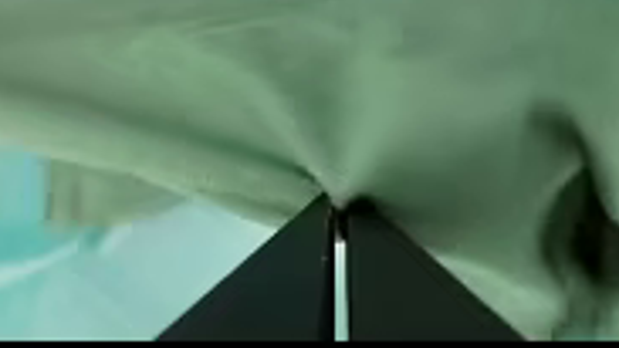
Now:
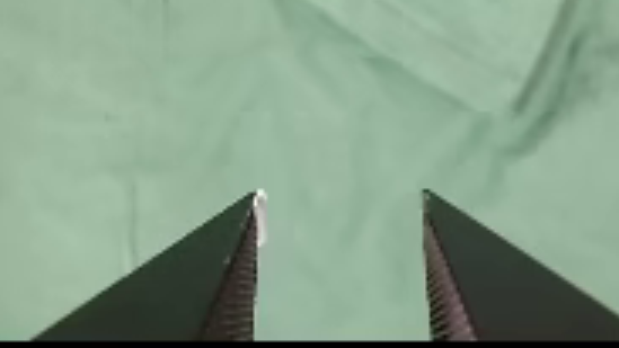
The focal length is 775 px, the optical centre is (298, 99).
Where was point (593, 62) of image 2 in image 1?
out of view
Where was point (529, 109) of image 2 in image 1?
out of view
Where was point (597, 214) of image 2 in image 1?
out of view
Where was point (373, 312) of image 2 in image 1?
out of view
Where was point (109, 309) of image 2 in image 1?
on the gripper
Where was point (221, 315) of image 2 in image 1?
on the gripper
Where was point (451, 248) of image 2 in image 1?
on the gripper
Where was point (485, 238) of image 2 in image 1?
on the gripper
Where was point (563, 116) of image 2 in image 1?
out of view
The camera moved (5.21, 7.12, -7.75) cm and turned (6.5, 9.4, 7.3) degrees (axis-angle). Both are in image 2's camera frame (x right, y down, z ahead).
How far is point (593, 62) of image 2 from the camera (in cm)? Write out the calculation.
Match in image 1: out of view, so can't triangulate
Estimated depth ≈ 37.0 cm
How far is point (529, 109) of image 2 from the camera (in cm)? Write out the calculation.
Match in image 1: out of view, so can't triangulate
Estimated depth ≈ 38.3 cm
